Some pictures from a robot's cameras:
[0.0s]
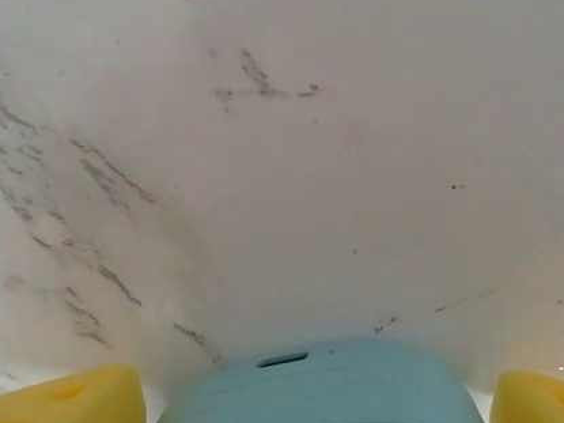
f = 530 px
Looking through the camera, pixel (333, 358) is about 8.7 centimeters away.
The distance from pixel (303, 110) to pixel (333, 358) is 4.0 centimeters.
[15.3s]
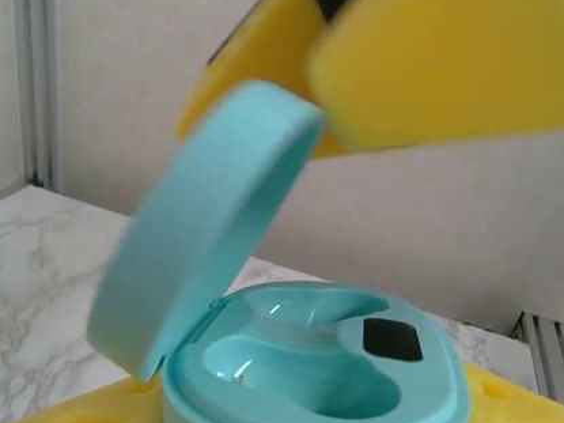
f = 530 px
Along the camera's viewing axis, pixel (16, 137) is 77.1 centimeters out.
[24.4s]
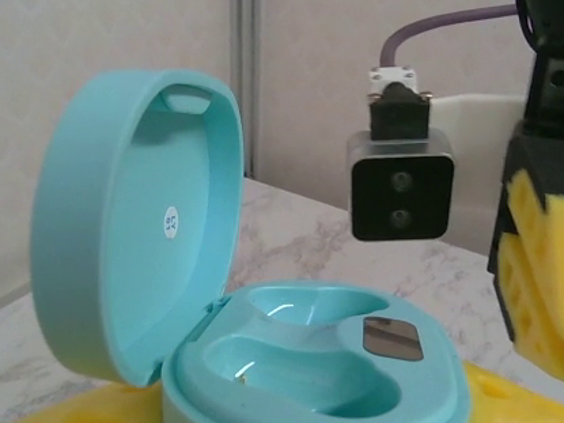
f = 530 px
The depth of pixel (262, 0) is 81.3 centimeters.
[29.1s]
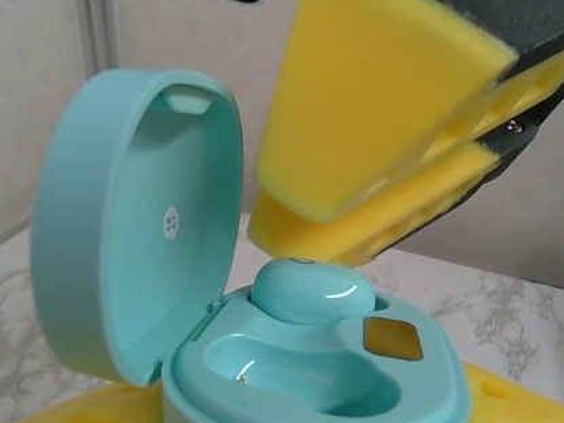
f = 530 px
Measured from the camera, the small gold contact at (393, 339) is 7.7 centimeters away.
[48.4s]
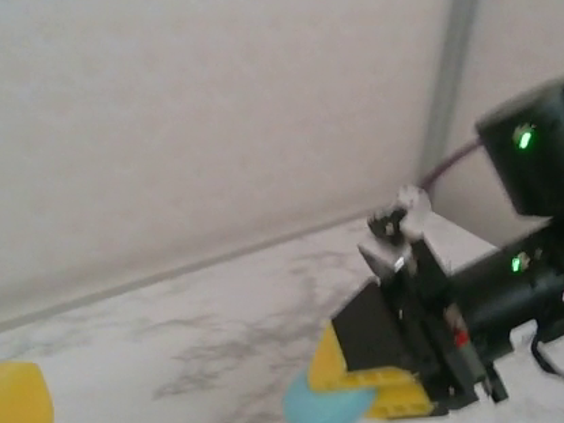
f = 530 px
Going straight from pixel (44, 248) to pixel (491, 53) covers 69.0 centimeters.
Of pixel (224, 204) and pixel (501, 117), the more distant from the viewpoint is pixel (224, 204).
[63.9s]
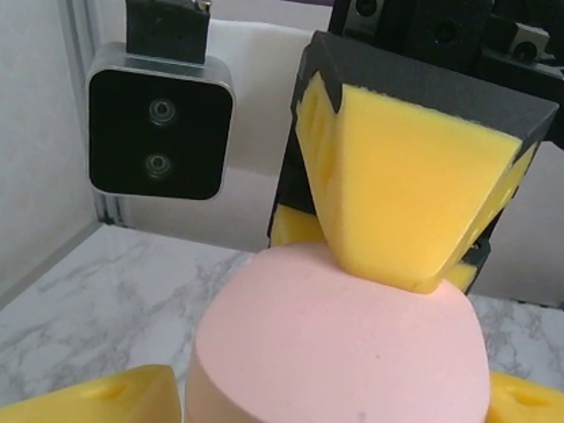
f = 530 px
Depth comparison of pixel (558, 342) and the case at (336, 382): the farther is pixel (558, 342).
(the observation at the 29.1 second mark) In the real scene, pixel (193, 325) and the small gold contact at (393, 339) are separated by 3.1 centimeters, point to point.
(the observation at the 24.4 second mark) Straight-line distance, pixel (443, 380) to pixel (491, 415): 0.9 centimeters.
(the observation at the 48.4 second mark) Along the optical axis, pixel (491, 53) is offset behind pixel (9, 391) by 72.9 centimeters.
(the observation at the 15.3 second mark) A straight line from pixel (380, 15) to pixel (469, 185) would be 62.4 centimeters long.
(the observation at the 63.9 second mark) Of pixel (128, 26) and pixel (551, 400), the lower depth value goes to pixel (551, 400).
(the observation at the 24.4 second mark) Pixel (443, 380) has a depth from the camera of 6.6 centimeters.
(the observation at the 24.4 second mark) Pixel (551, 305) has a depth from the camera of 13.4 centimeters.
